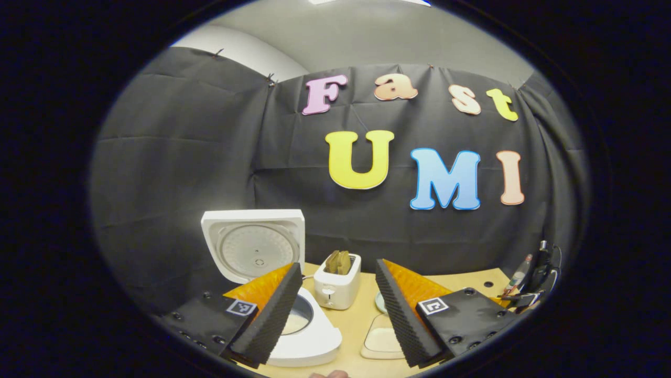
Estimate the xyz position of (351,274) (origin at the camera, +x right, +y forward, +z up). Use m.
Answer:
(0.057, 0.518, -0.331)

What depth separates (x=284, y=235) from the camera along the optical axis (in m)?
0.400

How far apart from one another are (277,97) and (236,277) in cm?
135.2

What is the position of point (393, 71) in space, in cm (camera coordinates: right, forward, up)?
(38.3, 77.9, 88.4)

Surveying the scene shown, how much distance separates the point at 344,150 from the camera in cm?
87.4

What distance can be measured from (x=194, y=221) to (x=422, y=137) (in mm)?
1339

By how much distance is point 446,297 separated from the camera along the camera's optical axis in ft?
0.207

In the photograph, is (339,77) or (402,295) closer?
(402,295)

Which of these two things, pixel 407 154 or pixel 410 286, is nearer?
pixel 410 286

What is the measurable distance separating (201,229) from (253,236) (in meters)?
0.685

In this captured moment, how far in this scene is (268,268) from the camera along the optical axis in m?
0.413

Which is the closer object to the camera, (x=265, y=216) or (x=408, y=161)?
(x=265, y=216)

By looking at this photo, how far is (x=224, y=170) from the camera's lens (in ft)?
2.853

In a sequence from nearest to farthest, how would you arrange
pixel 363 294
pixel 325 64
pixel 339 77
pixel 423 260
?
pixel 363 294, pixel 423 260, pixel 339 77, pixel 325 64

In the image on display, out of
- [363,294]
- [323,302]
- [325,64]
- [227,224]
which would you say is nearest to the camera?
[227,224]

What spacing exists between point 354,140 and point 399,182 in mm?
342

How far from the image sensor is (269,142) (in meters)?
1.066

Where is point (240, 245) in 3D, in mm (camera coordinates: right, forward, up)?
(-238, 354, -156)

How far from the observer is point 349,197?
86.4 cm

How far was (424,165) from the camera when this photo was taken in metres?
0.717

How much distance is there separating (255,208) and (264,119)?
763mm

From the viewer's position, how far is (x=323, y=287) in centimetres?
48.3

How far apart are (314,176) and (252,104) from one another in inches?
32.57
